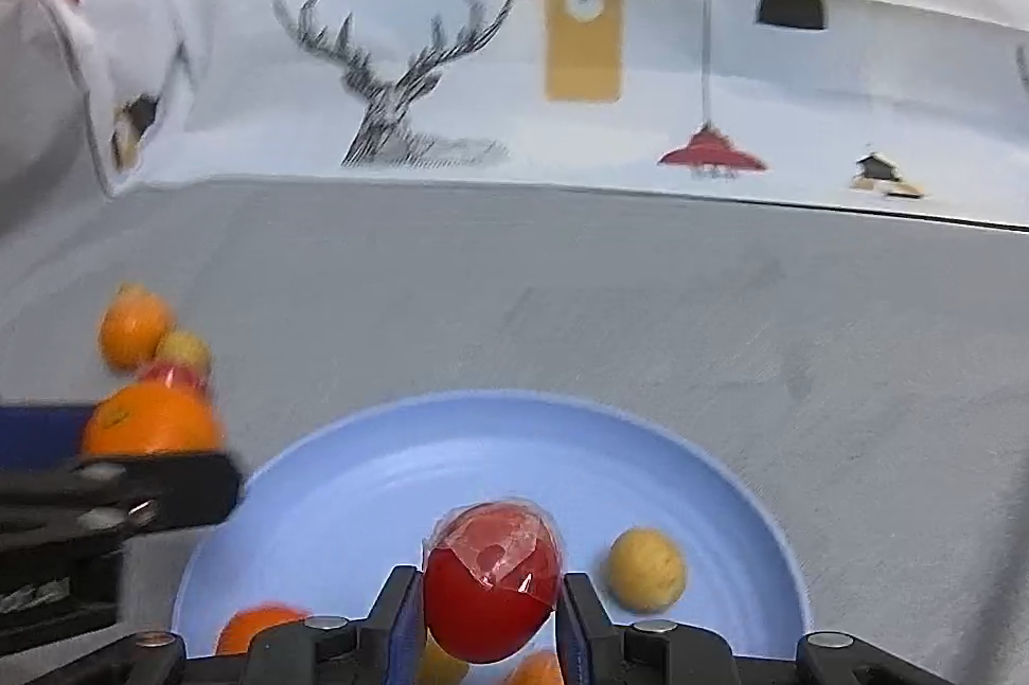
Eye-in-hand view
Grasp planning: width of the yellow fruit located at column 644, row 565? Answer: About 0.028 m
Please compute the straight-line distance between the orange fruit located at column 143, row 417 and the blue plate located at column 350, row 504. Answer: About 0.122 m
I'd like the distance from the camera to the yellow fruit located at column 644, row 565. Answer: About 0.254 m
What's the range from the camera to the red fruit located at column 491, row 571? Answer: About 0.138 m
